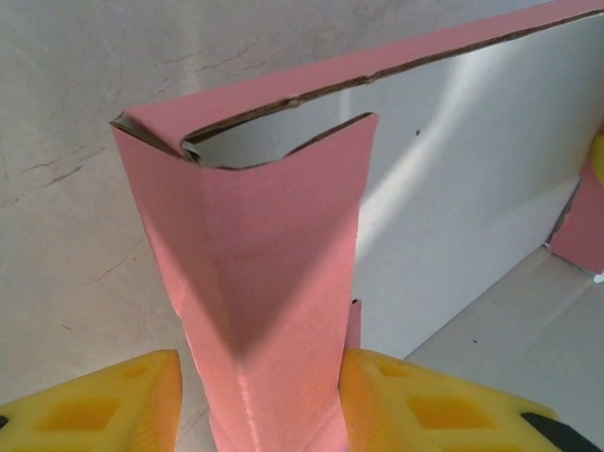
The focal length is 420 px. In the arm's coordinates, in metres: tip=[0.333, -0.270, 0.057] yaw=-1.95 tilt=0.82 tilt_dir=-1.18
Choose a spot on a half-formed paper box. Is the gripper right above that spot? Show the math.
Half-formed paper box: at (390, 175)
Going straight down, the gripper lands at: (262, 373)
Gap right in the image ~ 0.024 m
Gap up in the image ~ 0.044 m
Image right, in the arm's axes = (cos(yaw), sin(yaw)) = (cos(-1.95), sin(-1.95)) = (-0.370, -0.929)
Image up, in the arm's axes = (-sin(yaw), cos(yaw)) = (0.929, -0.370)
Move = gap right * image right + gap up * image up = 0.024 * (-0.370, -0.929) + 0.044 * (0.929, -0.370) = (0.032, -0.039) m
Goal = tip + move = (0.333, -0.270) + (0.032, -0.039) = (0.365, -0.309) m
Length of the move = sqrt(0.032**2 + (-0.039)**2) = 0.050 m
Lined up (within 0.02 m)? 0.050 >= 0.02, so no
